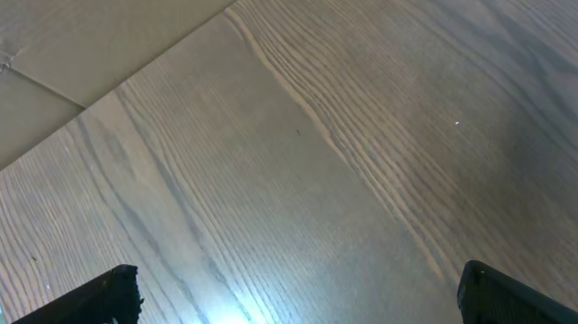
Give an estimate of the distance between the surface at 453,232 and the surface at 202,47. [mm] 399 millimetres
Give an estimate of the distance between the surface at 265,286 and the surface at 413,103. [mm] 274 millimetres
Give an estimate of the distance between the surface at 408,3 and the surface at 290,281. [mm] 384 millimetres
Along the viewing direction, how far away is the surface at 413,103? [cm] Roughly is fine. 40 centimetres
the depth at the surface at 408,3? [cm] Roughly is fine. 44 centimetres
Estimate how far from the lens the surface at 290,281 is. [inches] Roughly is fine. 14 inches
